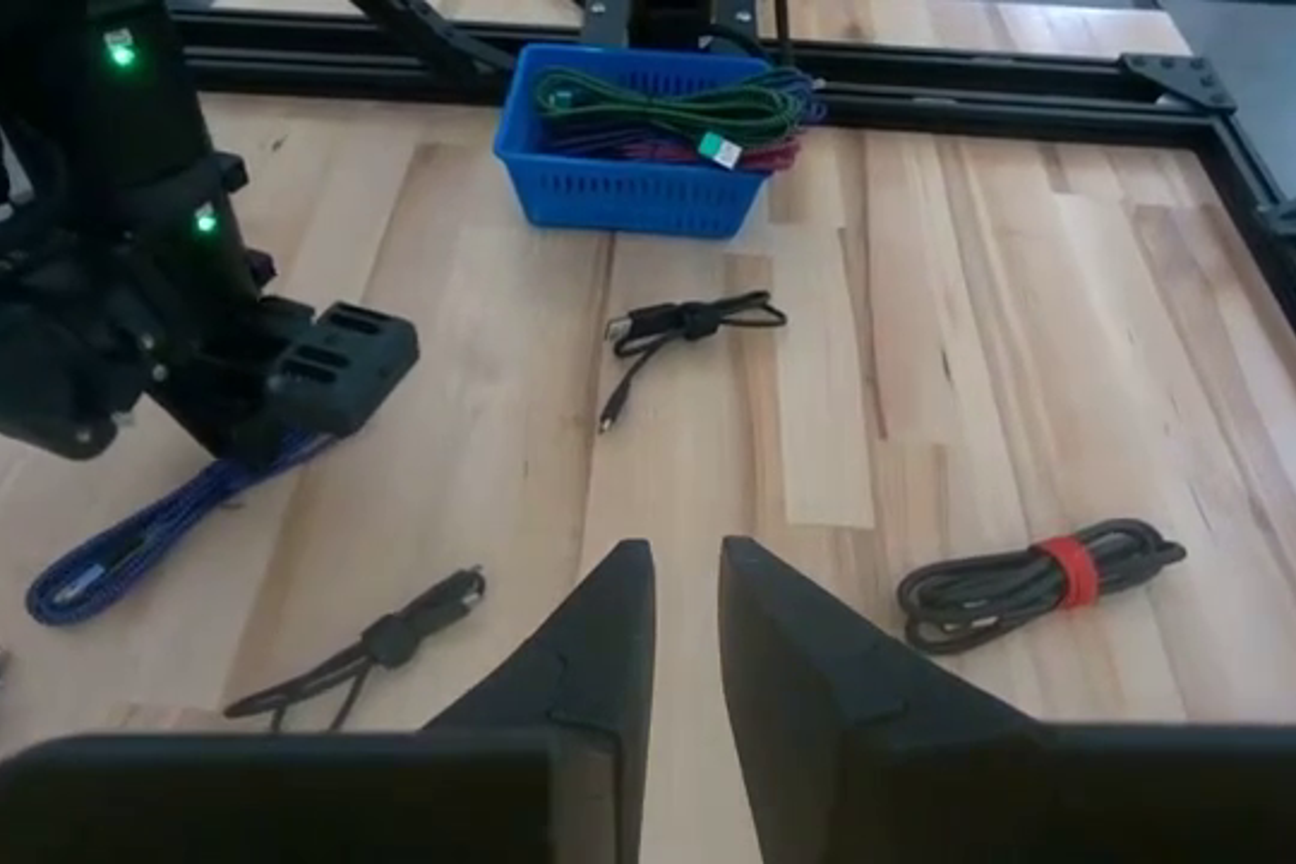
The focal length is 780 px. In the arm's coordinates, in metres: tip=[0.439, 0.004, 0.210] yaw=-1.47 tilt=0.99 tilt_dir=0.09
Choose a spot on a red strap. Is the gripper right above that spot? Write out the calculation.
Red strap: pixel (1064, 548)
Where the gripper would land: (637, 840)
Offset right in the picture: about 0.183 m
Offset up in the picture: about 0.109 m
Picture right, in the arm's axes = (cos(yaw), sin(yaw)) = (cos(-1.47), sin(-1.47)) = (0.101, -0.995)
Picture up, in the arm's axes = (-sin(yaw), cos(yaw)) = (0.995, 0.101)
Move = offset right * picture right + offset up * picture up = 0.183 * (0.101, -0.995) + 0.109 * (0.995, 0.101) = (0.127, -0.171) m
Goal = tip + move = (0.439, 0.004) + (0.127, -0.171) = (0.566, -0.167) m
Length of the move = sqrt(0.127^2 + (-0.171)^2) = 0.213 m
Lined up (within 0.02 m)? 0.213 >= 0.02, so no
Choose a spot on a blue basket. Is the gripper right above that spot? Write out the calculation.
Blue basket: pixel (584, 193)
Where the gripper would land: (637, 840)
Offset right in the picture: about -0.029 m
Offset up in the picture: about 0.323 m
Picture right, in the arm's axes = (cos(yaw), sin(yaw)) = (cos(-1.47), sin(-1.47)) = (0.101, -0.995)
Picture up, in the arm's axes = (-sin(yaw), cos(yaw)) = (0.995, 0.101)
Move = offset right * picture right + offset up * picture up = -0.029 * (0.101, -0.995) + 0.323 * (0.995, 0.101) = (0.318, 0.061) m
Goal = tip + move = (0.439, 0.004) + (0.318, 0.061) = (0.757, 0.065) m
Length of the move = sqrt(0.318^2 + 0.061^2) = 0.324 m
Lined up (within 0.02 m)? 0.324 >= 0.02, so no
